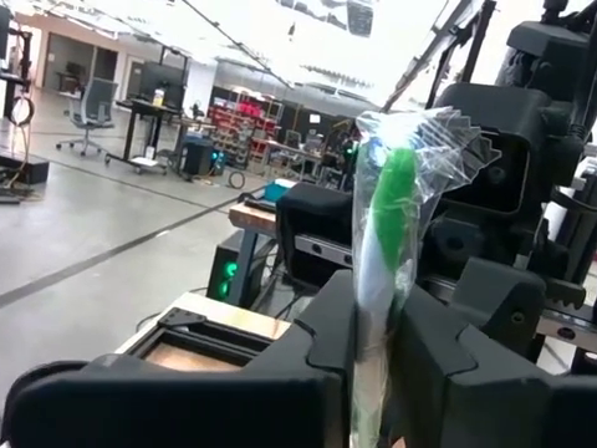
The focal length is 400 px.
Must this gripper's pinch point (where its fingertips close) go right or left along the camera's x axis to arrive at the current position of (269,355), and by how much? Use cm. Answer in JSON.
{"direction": "left", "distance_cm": 2.4}

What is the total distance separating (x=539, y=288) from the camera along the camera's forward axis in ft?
0.456

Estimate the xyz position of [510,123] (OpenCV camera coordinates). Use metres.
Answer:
(0.081, -0.038, 0.147)

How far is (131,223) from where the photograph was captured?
3.860 metres

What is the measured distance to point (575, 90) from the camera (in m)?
0.180

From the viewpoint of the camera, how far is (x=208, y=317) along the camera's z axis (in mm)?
717

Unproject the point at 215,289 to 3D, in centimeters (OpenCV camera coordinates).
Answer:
(-43.8, 35.0, 220.1)

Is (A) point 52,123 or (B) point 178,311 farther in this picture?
(A) point 52,123

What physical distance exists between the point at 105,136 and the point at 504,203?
656.1 cm

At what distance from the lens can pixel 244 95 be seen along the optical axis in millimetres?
5494

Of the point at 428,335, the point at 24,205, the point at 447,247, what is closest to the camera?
the point at 428,335

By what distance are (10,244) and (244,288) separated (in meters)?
2.011

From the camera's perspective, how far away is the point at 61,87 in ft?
18.504

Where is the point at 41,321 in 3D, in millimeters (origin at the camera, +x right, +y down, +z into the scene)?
(-1274, 488, 2100)

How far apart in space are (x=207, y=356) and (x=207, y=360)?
1.1 centimetres

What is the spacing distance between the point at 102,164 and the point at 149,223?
6.901ft

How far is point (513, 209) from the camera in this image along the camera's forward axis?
0.542 ft

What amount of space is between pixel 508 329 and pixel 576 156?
7.3cm

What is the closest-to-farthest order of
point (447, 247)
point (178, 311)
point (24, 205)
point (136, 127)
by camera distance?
point (447, 247)
point (178, 311)
point (24, 205)
point (136, 127)

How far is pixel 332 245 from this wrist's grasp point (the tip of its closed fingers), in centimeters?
10.2

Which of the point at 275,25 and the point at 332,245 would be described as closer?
the point at 332,245

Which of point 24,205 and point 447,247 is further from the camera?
point 24,205

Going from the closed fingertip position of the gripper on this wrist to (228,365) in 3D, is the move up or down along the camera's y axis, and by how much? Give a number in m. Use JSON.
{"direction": "down", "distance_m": 0.193}

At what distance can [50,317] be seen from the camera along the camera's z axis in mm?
2143

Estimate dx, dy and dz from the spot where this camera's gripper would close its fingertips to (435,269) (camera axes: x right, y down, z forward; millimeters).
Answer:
(43, 0, 68)

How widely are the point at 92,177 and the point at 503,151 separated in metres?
5.562

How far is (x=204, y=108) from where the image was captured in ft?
18.462
